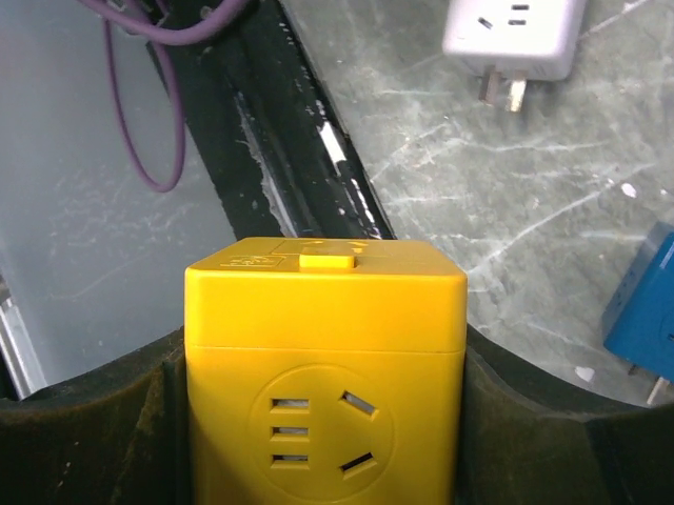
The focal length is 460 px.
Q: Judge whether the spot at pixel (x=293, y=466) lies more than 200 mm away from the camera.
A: no
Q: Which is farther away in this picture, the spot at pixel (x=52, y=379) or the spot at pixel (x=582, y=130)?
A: The spot at pixel (x=52, y=379).
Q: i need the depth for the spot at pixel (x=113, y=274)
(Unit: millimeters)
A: Close to 468 mm.
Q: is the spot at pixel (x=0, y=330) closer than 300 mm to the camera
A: no
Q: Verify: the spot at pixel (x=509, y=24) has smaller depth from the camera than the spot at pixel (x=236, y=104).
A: yes
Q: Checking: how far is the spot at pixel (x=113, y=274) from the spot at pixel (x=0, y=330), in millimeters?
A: Roughly 276 mm.
